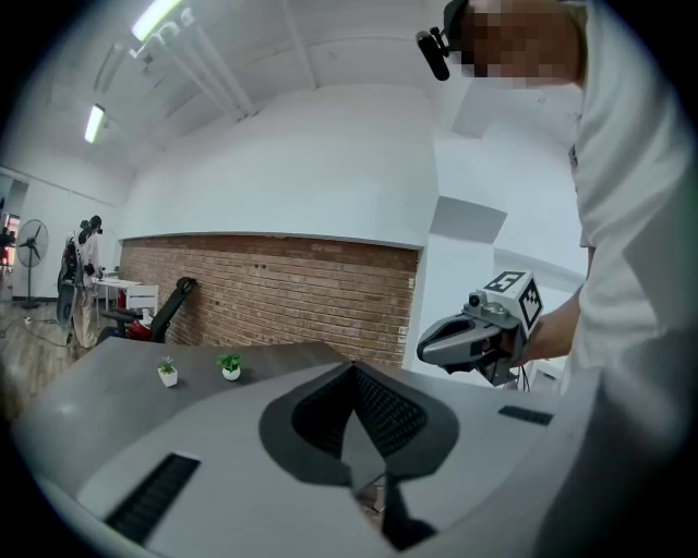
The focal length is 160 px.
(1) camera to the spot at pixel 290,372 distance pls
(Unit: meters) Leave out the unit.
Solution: 0.611
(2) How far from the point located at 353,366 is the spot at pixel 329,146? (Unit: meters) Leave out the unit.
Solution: 1.370
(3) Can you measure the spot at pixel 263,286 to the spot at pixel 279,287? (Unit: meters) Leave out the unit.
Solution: 0.143
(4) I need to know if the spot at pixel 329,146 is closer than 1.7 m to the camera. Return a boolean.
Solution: True
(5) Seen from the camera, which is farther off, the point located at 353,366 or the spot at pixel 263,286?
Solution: spot at pixel 263,286
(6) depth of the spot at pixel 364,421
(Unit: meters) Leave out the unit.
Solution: 0.086
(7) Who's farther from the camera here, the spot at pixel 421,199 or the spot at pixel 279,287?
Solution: spot at pixel 279,287
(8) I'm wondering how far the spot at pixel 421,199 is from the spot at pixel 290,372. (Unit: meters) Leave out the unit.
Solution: 1.145
